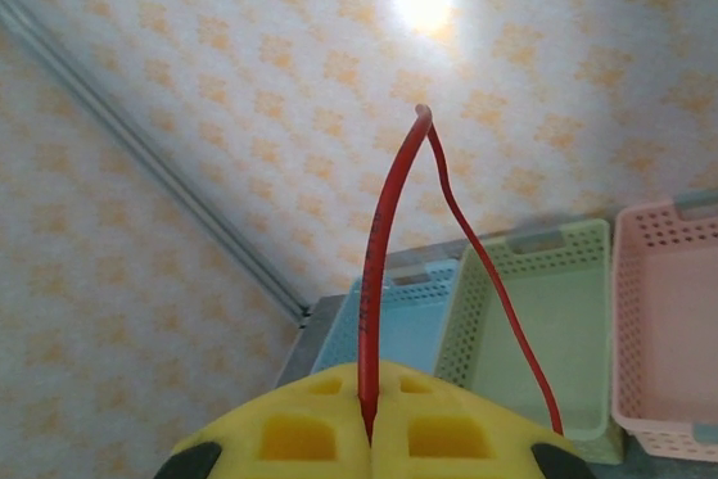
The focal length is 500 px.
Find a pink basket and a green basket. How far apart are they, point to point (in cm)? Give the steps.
Pink basket: at (696, 283), depth ≈ 60.0 cm
Green basket: at (554, 272), depth ≈ 73.2 cm
Difference in the image plane ≈ 12.6 cm
Depth difference = 73.2 - 60.0 = 13.2 cm
Total distance = √(difference in the image plane² + depth difference²) = √(12.6² + 13.2²) = 18.2 cm
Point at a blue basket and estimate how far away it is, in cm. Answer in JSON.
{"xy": [414, 306], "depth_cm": 85.2}
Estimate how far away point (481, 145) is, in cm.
65.9
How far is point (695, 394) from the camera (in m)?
0.51
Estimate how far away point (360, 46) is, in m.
0.62
